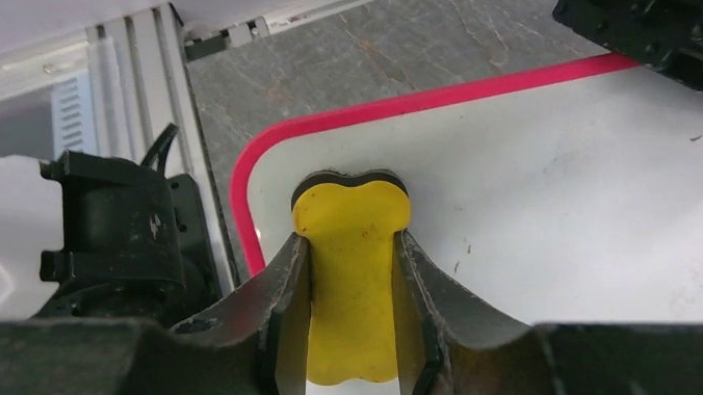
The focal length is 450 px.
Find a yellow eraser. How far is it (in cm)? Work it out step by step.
Position in the image: (352, 214)
Edge pixels: (350, 177), (359, 378)
Size in the image = sqrt((359 - 350)**2 + (378 - 177)**2) = 201 px
Actual size ~ 6.4 cm
Depth = focal length * actual size / size in the image = 450 * 6.4 / 201 = 14.3 cm
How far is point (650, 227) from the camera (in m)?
0.17
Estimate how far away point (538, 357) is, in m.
0.04
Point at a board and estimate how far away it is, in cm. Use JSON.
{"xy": [596, 188], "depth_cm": 15.9}
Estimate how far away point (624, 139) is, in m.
0.16
